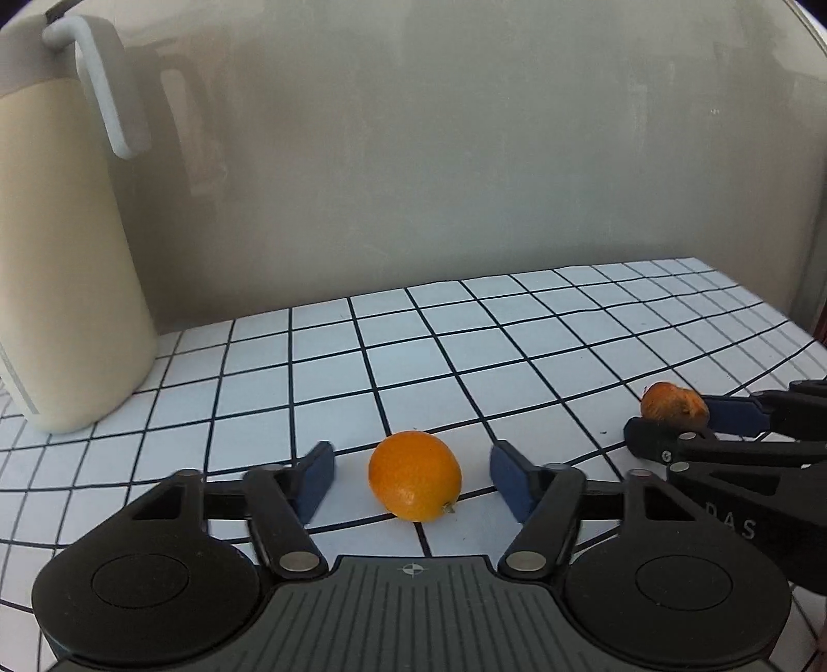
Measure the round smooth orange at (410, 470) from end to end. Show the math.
Real span ≈ 3.5 cm
Edges: (382, 441), (447, 509)
Span in the image = sqrt((447 - 382)^2 + (509 - 441)^2) = 94 px
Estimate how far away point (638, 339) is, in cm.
24.2
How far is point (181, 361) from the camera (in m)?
0.237
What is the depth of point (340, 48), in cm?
21.2
